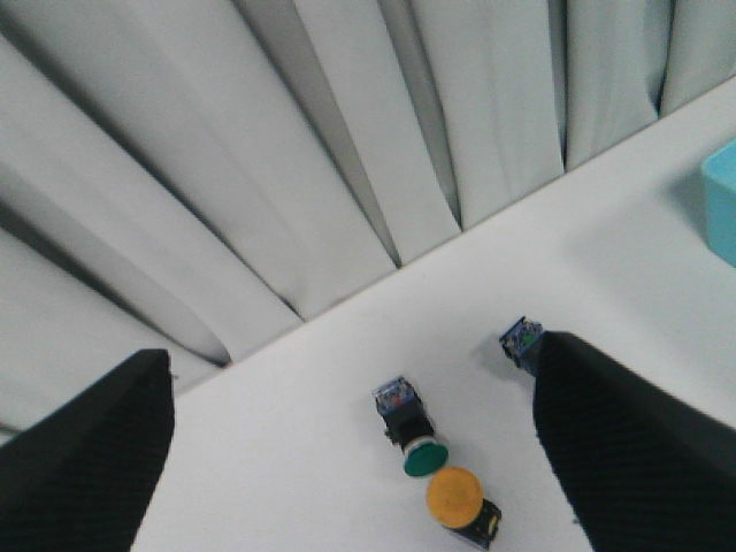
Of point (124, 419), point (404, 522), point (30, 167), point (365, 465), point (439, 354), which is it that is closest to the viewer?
point (124, 419)

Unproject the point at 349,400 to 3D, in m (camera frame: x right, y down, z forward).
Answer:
(-0.019, 0.143, 0.536)

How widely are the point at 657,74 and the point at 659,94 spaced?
3.3 centimetres

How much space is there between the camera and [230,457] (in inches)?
21.36

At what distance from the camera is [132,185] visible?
0.386m

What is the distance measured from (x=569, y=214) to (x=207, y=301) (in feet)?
1.208

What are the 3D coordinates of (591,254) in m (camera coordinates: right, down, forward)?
(0.214, 0.004, 0.544)

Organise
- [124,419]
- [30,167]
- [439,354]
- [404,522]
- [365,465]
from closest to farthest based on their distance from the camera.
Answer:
[124,419], [30,167], [404,522], [365,465], [439,354]

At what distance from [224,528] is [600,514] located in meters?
0.490

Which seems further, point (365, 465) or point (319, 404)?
point (319, 404)

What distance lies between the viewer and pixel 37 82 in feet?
1.067

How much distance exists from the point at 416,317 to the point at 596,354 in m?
0.478

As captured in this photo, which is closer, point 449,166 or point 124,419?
point 124,419

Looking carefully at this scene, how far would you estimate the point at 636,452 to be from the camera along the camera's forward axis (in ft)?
0.255

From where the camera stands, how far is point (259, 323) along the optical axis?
54.7cm

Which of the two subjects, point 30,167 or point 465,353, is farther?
point 465,353

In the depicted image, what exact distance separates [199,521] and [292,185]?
318mm

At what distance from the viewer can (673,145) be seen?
0.590 meters

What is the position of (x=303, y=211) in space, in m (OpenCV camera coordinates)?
(-0.053, -0.032, 0.459)

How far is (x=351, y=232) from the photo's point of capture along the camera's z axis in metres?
0.507

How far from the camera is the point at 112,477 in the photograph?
0.264 feet

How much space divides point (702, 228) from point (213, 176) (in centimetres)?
43.3

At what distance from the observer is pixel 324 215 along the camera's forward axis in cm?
47.5
